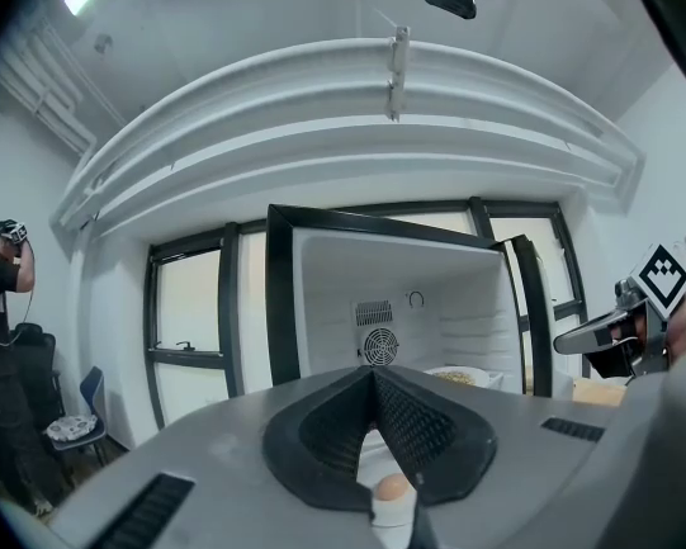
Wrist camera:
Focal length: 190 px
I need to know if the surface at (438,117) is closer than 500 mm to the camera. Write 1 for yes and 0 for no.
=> 0
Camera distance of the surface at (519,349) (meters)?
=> 0.255 m.
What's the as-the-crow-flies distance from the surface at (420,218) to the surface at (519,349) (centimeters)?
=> 104.9 cm.
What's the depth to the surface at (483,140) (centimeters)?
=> 80.5 cm.
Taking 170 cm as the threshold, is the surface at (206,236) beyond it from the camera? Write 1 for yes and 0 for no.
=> 0
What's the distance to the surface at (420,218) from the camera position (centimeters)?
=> 115.5 cm.
